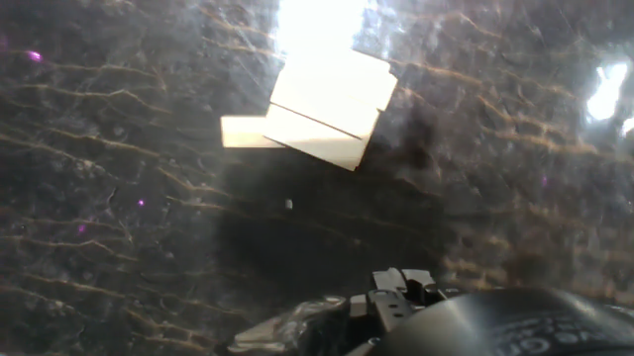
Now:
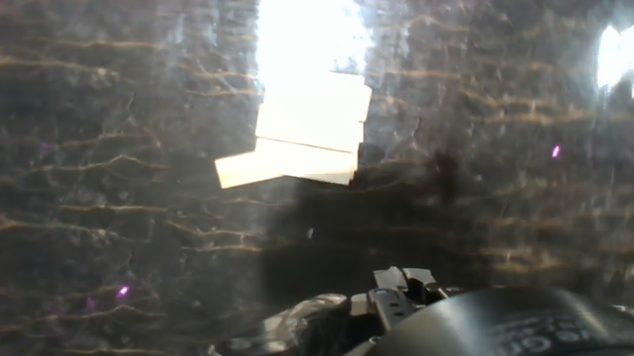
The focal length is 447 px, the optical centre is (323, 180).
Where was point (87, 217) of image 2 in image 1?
[76, 145]
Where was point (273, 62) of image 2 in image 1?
[299, 29]
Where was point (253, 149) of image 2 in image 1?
[264, 114]
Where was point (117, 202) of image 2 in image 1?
[110, 136]
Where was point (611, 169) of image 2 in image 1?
[602, 210]
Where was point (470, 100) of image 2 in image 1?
[485, 109]
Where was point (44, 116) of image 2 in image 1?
[49, 31]
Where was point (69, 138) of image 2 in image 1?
[71, 60]
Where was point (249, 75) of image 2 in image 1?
[270, 35]
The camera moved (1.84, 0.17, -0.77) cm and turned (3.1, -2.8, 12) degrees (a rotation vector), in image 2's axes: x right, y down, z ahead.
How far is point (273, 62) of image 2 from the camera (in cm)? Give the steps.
Same point in image 1: (299, 29)
Lens distortion: small
With the camera's turn undone = (299, 29) rotated by (-3.1, 2.8, -12) degrees = (293, 62)
Disparity in x = 293 − 273 = 20 px
Pixels from centre = 293 − 323 = -30 px
Depth = (focal length × move right − pixels from centre × move ahead) / disparity = (447 × 1.84 − (-30) × (-0.77)) / 20 = (822.48 − 23.1) / 20 = 799.38 / 20 = 40.0 cm
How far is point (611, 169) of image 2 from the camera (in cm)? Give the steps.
Same point in image 1: (602, 210)
Lens distortion: small
With the camera's turn undone = (602, 210) rotated by (-3.1, 2.8, -12) degrees = (636, 172)
Disparity in x = 636 − 611 = 25 px
Pixels from centre = 636 − 323 = 313 px
Depth = (focal length × move right − pixels from centre × move ahead) / disparity = (447 × 1.84 − 313 × (-0.77)) / 25 = (822.48 − (-241.01)) / 25 = 1063.49 / 25 = 42.5 cm
